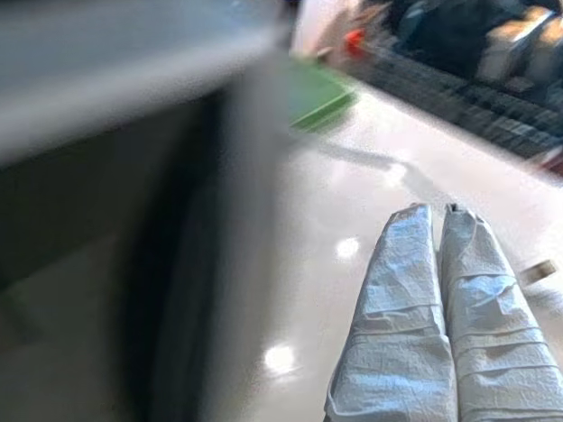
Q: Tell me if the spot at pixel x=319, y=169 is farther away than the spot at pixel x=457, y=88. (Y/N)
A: N
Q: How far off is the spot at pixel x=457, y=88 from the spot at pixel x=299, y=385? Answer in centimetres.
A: 96.8 centimeters
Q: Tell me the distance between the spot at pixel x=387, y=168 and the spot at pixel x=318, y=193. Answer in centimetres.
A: 11.3 centimeters
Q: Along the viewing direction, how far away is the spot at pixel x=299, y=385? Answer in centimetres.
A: 42.1 centimeters
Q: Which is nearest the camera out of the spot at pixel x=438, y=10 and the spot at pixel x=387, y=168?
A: the spot at pixel x=387, y=168
